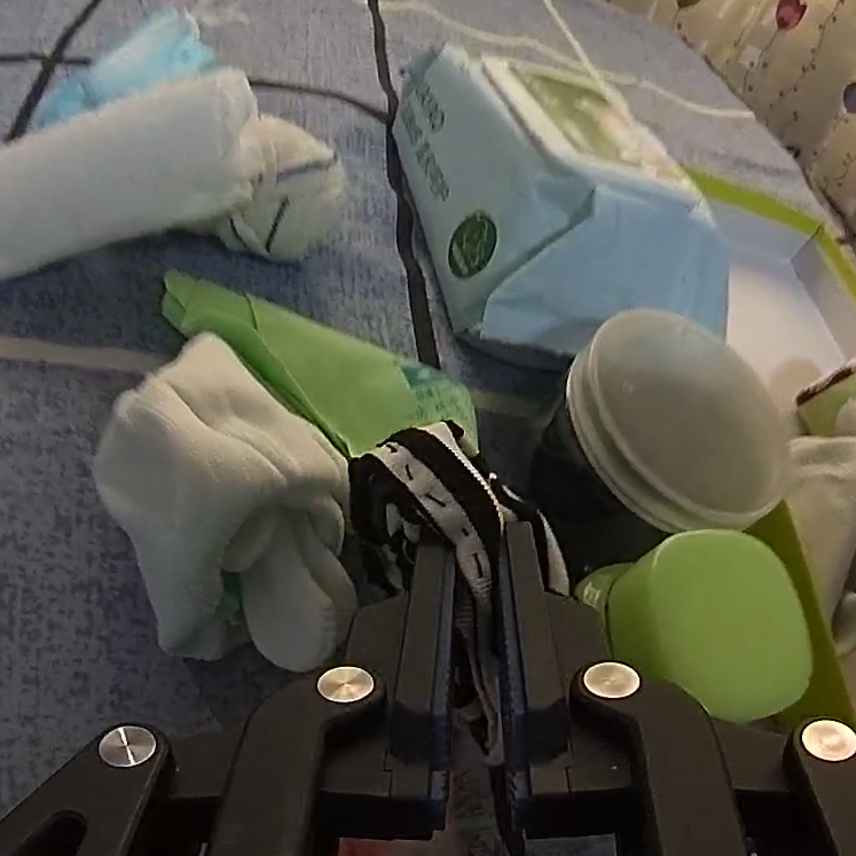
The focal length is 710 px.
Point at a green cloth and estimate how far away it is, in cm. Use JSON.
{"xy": [334, 378], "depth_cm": 19.6}
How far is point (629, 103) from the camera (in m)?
0.460
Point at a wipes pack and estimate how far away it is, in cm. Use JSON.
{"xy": [557, 213], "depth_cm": 21.9}
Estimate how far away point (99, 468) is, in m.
0.142
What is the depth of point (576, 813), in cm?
6.7
